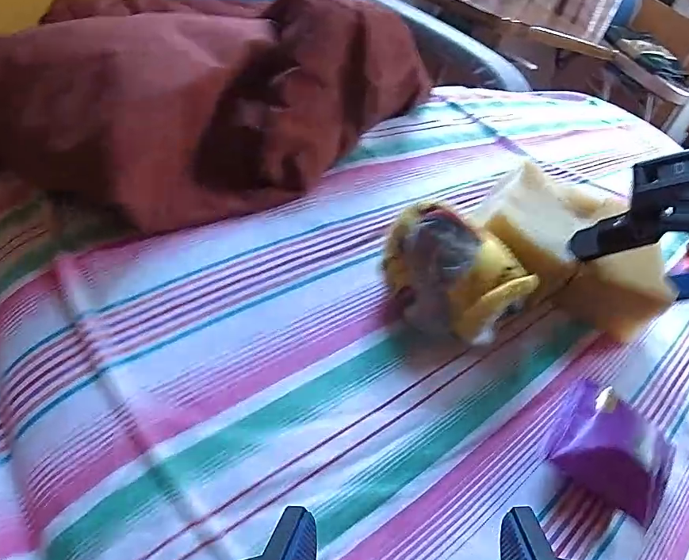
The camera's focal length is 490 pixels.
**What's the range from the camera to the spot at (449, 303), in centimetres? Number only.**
20.1

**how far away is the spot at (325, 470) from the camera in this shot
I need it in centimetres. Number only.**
16.5

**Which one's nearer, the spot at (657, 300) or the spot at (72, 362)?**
spot at (72, 362)

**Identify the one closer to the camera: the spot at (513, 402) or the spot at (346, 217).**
spot at (513, 402)

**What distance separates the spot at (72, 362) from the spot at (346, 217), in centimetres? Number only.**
16.0

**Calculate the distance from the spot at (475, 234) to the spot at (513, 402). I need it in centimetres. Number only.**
7.6

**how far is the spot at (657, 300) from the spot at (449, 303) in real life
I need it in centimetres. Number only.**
12.1

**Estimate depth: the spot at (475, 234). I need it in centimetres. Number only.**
20.8

